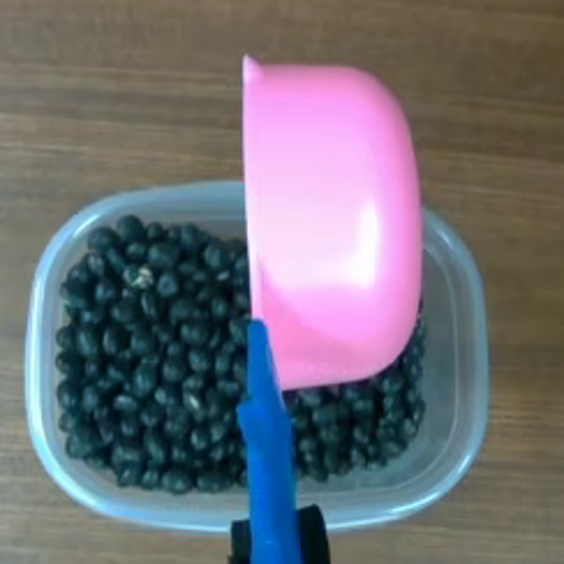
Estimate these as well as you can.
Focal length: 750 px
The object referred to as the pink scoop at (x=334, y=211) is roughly 6.2cm long.
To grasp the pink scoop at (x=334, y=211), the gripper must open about 3.3cm.
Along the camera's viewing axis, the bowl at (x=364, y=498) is 26.1cm out.
